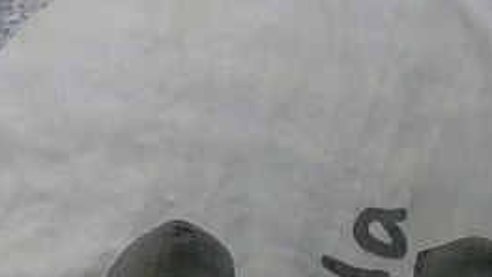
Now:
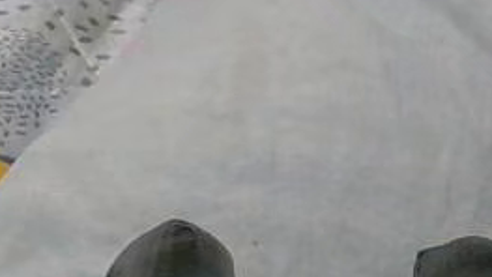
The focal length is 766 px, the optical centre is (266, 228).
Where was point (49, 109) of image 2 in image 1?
[8, 34]
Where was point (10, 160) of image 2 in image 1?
out of view
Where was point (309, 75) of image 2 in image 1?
[248, 1]
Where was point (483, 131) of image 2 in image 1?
[408, 58]
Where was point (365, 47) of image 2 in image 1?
out of view
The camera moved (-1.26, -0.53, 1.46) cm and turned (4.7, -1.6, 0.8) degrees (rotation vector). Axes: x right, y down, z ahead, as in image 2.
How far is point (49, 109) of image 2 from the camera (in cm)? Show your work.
Match in image 1: (8, 34)
Lens distortion: small
Corrected for the turn = (8, 34) rotated by (-4.7, 1.6, -0.8) degrees = (34, 104)
Shift in x = 34 - 49 = -15 px
Pixels from centre = 34 - 266 = -232 px
Depth = (focal length * move right - pixels from centre * move ahead) / shift = (766 * (-1.26) - (-232) * 1.46) / (-15) = (-965.16 - (-338.72)) / (-15) = -626.44 / (-15) = 41.8 cm
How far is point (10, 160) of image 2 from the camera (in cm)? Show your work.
Match in image 1: out of view, so can't triangulate
Depth by eye: about 37.0 cm
